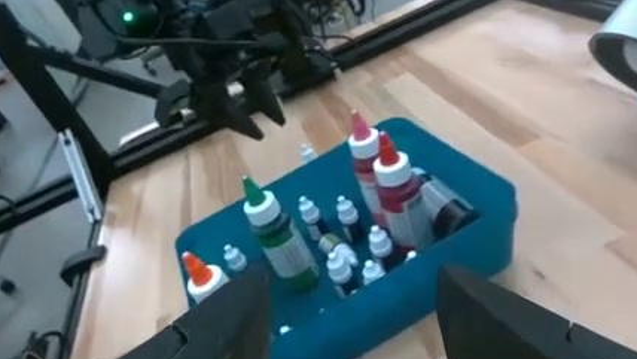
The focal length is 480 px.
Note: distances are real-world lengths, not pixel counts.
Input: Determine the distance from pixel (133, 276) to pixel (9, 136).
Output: Roughly 4870 mm
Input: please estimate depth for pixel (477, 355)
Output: Roughly 86 mm
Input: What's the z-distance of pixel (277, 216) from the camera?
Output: Roughly 388 mm
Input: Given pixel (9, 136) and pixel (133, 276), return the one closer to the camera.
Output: Pixel (133, 276)
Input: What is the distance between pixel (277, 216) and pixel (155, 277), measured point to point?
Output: Roughly 222 mm
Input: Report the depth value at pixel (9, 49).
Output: Roughly 668 mm
